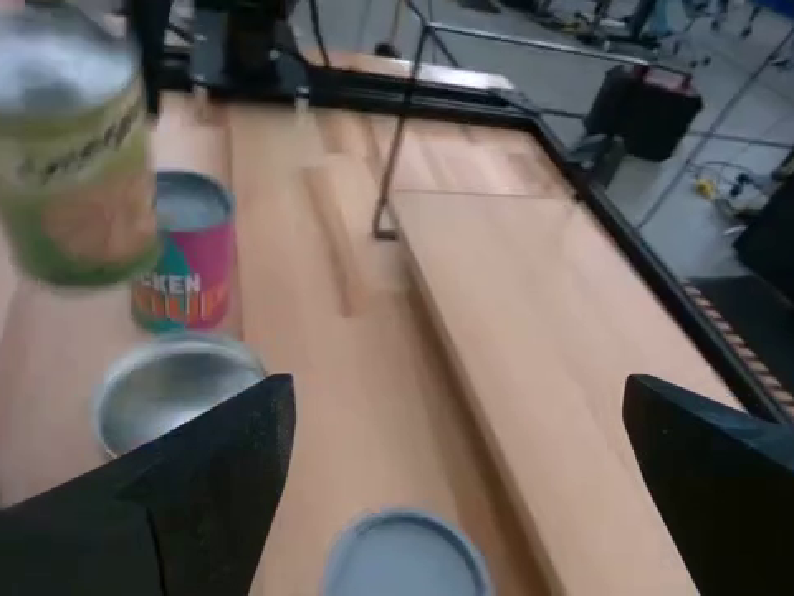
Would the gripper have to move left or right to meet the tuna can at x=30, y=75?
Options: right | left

left

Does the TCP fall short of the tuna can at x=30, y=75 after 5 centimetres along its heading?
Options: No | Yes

Yes

